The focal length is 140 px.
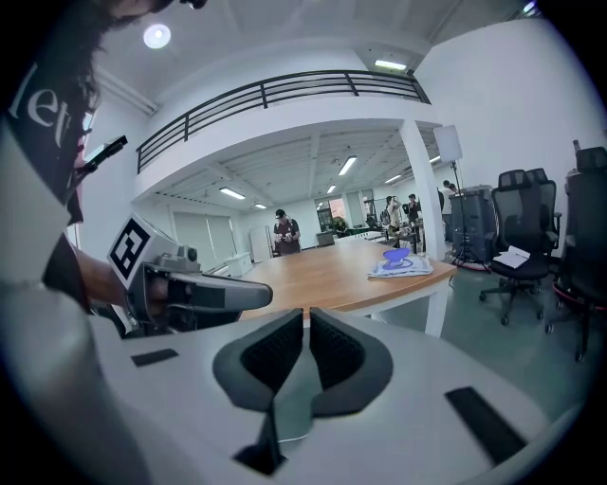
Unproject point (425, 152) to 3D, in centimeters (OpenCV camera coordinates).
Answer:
(194.4, -138.1, 169.1)

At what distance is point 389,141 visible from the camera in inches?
111.28

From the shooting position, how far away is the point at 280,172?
387.2 cm

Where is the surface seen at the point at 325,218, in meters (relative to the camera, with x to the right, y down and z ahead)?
(0.867, -0.830, 5.809)

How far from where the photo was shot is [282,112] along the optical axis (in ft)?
5.484

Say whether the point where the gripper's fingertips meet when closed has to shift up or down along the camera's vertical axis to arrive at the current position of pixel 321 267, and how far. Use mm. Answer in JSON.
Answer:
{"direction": "down", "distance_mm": 110}

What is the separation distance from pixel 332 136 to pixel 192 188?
146.68 inches

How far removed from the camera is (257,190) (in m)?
4.742

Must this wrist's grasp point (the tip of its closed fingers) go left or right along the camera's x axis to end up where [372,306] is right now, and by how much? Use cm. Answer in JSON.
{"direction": "right", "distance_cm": 21.7}

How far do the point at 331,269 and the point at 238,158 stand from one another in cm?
297.6

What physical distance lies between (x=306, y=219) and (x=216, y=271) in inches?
163.74

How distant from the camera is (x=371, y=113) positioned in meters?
1.644

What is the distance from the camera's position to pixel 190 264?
0.509 ft

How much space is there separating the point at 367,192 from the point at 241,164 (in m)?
4.919

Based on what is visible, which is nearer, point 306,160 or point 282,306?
point 282,306

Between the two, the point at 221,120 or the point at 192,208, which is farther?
the point at 192,208

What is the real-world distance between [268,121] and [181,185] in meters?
2.743

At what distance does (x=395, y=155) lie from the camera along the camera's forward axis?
3.739 metres

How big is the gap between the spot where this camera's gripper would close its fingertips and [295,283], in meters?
0.559

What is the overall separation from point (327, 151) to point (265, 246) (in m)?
4.360

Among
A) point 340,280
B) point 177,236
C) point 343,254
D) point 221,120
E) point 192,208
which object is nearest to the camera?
point 340,280

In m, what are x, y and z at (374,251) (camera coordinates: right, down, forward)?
(0.433, 0.082, 0.840)

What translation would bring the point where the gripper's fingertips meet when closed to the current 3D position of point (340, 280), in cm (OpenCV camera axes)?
(15.1, 12.1, 45.6)

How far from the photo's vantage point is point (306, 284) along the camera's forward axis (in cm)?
60.3

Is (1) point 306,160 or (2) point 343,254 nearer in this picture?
(2) point 343,254

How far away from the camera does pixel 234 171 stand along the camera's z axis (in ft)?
10.151

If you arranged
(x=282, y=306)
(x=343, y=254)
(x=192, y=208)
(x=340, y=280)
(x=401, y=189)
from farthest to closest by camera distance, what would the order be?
(x=401, y=189) > (x=192, y=208) > (x=343, y=254) > (x=340, y=280) > (x=282, y=306)
